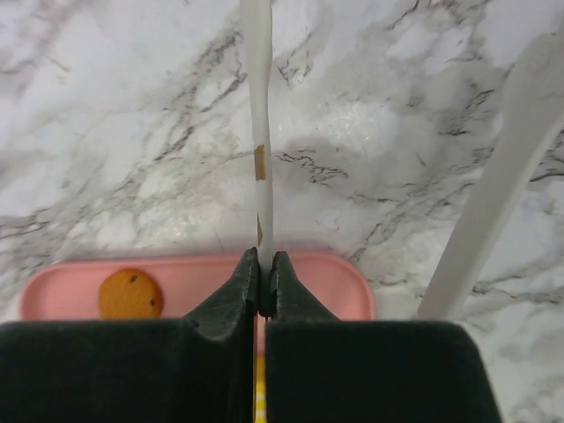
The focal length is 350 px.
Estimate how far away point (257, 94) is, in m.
0.198
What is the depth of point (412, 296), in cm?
20.9
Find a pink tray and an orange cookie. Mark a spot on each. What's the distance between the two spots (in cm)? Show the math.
Pink tray: pixel (62, 293), depth ~ 22.2 cm
Orange cookie: pixel (128, 295), depth ~ 21.3 cm
Offset across the image ~ 4.8 cm
Depth offset = 22.2 - 21.3 = 0.9 cm
Straight-line distance = sqrt(offset across the image**2 + depth offset**2) = sqrt(4.8**2 + 0.9**2) = 4.9 cm
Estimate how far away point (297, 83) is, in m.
0.195
